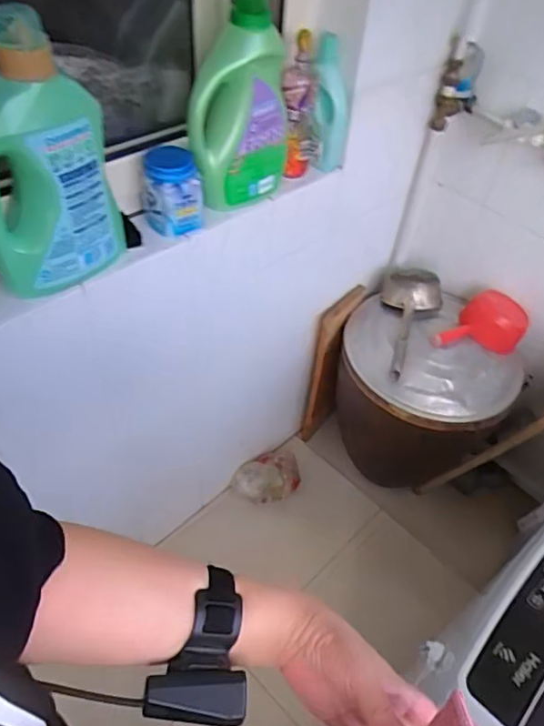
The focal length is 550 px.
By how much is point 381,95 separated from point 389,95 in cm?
2.5

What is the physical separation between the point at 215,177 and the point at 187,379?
19.67 inches

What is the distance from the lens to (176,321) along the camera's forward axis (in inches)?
43.67

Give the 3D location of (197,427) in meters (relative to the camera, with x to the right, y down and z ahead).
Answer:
(-0.197, 0.174, 1.494)

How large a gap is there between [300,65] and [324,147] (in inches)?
5.88

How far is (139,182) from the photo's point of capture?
2.931 feet

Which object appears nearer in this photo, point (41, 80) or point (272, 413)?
point (41, 80)

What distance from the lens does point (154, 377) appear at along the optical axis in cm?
122.0

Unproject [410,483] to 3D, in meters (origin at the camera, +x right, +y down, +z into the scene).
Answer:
(0.420, 0.364, 1.630)

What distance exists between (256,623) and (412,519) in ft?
4.544

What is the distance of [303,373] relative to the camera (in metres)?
1.613

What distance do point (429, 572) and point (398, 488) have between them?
27.8 cm

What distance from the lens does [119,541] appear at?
393 mm

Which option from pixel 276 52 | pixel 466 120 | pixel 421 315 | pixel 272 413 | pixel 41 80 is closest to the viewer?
pixel 41 80

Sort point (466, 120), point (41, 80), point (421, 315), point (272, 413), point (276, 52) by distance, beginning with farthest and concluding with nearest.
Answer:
point (272, 413) → point (421, 315) → point (466, 120) → point (276, 52) → point (41, 80)

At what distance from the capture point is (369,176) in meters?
1.263

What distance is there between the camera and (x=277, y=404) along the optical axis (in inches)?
65.13

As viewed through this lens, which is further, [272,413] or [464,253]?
[272,413]

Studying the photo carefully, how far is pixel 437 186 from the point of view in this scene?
1401mm

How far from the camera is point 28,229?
2.641ft

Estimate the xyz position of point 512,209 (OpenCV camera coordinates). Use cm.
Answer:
(57.5, -36.4, 130.7)

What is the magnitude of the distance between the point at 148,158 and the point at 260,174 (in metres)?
0.204

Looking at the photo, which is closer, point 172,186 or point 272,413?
point 172,186
